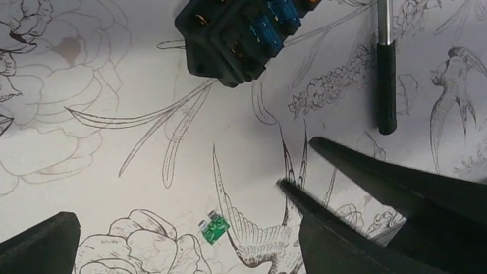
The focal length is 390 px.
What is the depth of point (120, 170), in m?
0.214
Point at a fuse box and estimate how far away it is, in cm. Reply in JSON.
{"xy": [251, 5], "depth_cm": 18.2}
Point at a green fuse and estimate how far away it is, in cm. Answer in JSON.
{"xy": [214, 229], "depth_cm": 27.2}
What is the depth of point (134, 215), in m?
0.231
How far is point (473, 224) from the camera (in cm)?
16.8
